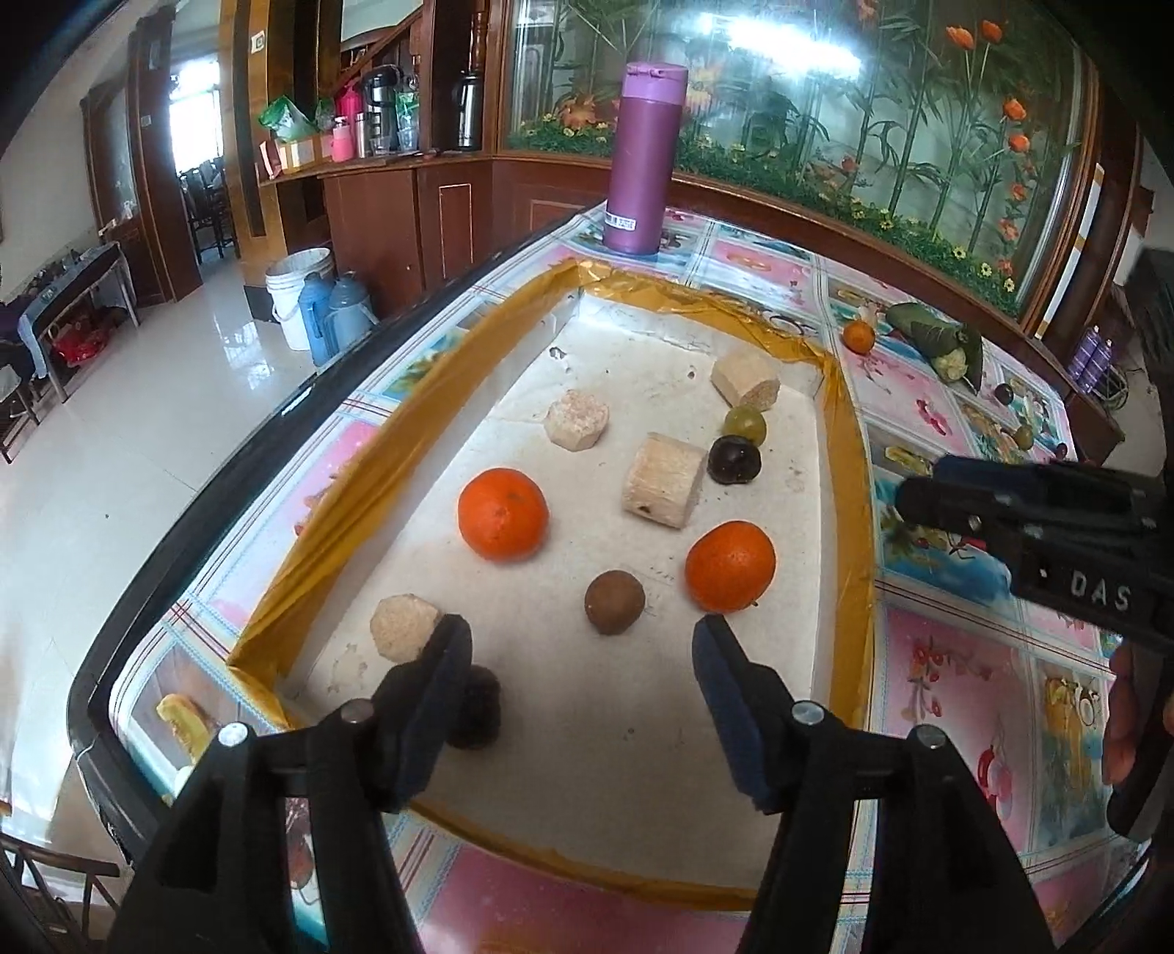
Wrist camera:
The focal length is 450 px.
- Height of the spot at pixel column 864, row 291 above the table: 0.016 m
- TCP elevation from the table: 0.029 m
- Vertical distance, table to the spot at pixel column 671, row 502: 0.020 m
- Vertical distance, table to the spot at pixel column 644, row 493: 0.020 m
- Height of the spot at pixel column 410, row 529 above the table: 0.000 m
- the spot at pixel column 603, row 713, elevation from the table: 0.000 m
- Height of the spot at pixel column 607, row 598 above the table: 0.017 m
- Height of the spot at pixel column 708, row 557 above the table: 0.027 m
